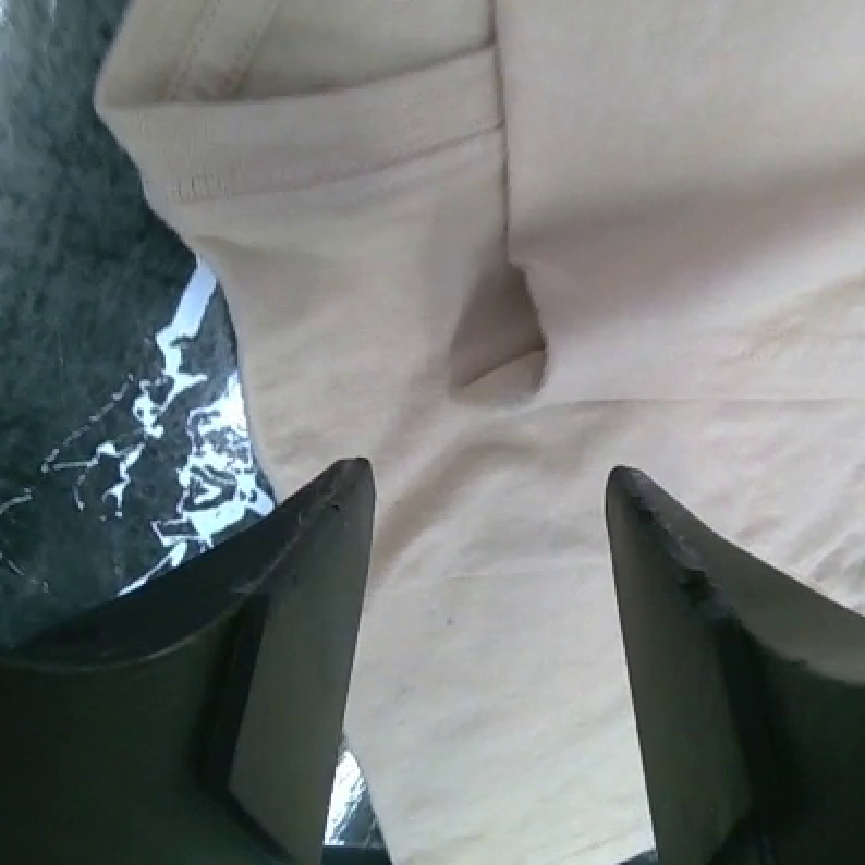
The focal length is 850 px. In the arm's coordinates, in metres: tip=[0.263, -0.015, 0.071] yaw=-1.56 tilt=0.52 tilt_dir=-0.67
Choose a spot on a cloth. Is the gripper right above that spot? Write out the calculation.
Cloth: pixel (693, 164)
Where the gripper would land: (405, 347)
Offset right in the picture ~ 0.072 m
Offset up in the picture ~ 0.038 m
Picture right, in the arm's axes = (cos(yaw), sin(yaw)) = (cos(-1.56), sin(-1.56)) = (0.011, -1.000)
Picture up, in the arm's axes = (-sin(yaw), cos(yaw)) = (1.000, 0.011)
Move = offset right * picture right + offset up * picture up = 0.072 * (0.011, -1.000) + 0.038 * (1.000, 0.011) = (0.039, -0.072) m
Goal = tip + move = (0.263, -0.015) + (0.039, -0.072) = (0.302, -0.087) m
Distance to move = sqrt(0.039**2 + (-0.072)**2) = 0.082 m
Lined up (within 0.02 m)? 0.082 >= 0.02, so no
